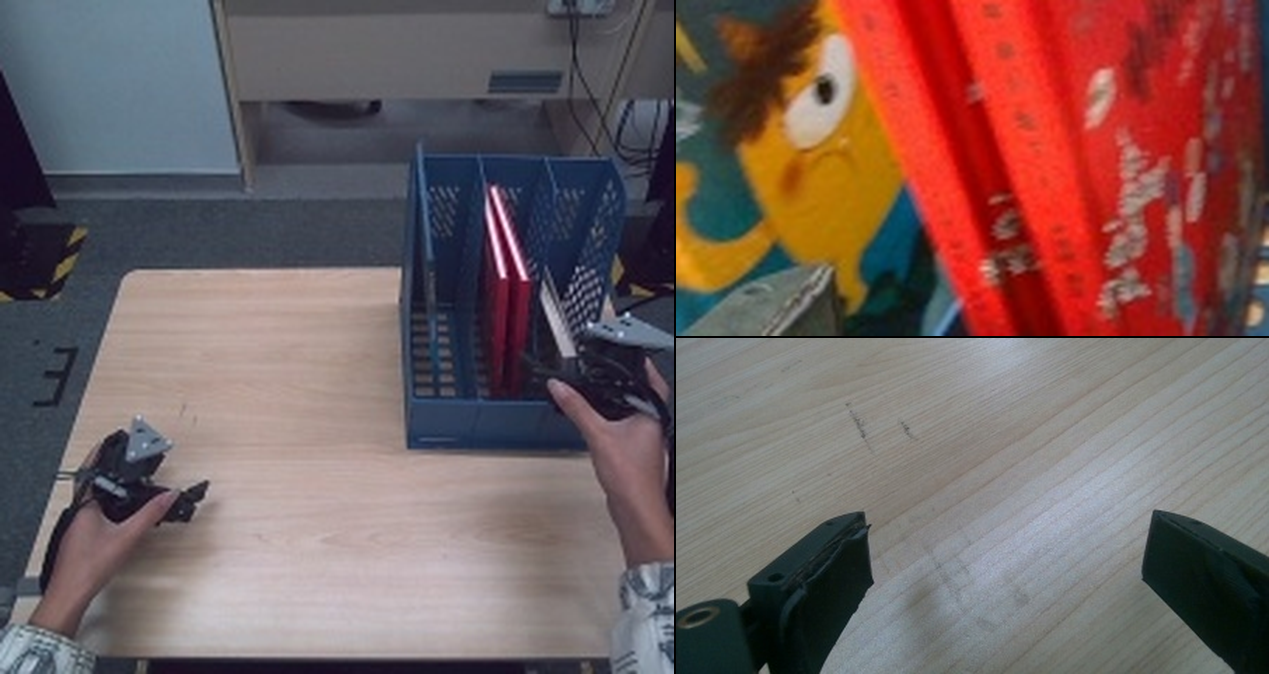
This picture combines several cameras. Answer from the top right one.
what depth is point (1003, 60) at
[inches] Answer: 4.4 in
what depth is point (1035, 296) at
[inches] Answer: 6.4 in
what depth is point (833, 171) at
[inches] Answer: 8.9 in
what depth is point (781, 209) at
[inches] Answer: 8.2 in
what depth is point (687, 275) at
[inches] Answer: 7.3 in
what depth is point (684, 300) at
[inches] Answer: 7.4 in
